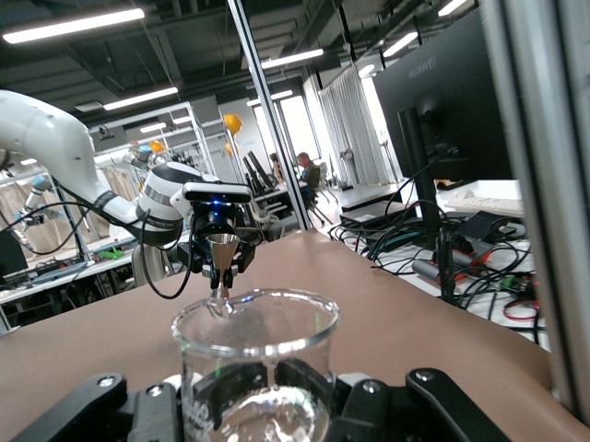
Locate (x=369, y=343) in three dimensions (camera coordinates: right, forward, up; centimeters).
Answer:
(10.6, 52.3, -17.9)

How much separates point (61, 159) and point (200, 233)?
0.991 ft

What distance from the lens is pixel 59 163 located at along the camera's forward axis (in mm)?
616

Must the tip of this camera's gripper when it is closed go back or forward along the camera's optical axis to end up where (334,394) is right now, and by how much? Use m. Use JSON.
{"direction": "back", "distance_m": 0.053}

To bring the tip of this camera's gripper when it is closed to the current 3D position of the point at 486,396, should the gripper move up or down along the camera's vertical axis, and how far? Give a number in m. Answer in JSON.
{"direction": "down", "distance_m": 0.119}

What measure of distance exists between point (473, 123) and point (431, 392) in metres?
0.72

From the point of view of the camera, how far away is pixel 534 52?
0.765 ft

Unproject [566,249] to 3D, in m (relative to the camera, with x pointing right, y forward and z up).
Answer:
(0.195, 0.256, -0.019)

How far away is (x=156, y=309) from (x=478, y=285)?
822mm

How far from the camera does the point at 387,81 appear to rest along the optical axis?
3.168ft

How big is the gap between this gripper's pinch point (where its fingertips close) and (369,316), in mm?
471

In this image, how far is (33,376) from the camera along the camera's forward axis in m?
0.79

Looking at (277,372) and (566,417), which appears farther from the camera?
(566,417)

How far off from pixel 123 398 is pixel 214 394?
0.03 metres

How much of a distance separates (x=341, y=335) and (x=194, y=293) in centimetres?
60.4

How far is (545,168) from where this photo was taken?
0.25m

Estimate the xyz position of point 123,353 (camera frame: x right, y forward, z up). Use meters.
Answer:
(-0.376, 0.764, -0.282)

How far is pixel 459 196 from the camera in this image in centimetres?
117.1

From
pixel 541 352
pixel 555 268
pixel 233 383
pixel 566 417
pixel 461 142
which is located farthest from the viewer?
pixel 461 142

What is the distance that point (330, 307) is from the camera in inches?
5.02

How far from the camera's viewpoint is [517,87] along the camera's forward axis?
0.25 meters

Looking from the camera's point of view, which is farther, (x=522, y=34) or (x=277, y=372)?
(x=522, y=34)

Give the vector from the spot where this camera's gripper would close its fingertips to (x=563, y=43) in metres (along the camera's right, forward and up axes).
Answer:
(0.184, 0.066, 0.176)

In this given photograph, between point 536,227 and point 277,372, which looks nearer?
point 277,372

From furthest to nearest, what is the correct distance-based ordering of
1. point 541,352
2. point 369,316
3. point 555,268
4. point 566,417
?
point 369,316 > point 541,352 > point 566,417 > point 555,268

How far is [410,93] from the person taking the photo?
2.860 feet

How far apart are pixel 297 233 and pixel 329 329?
1319mm
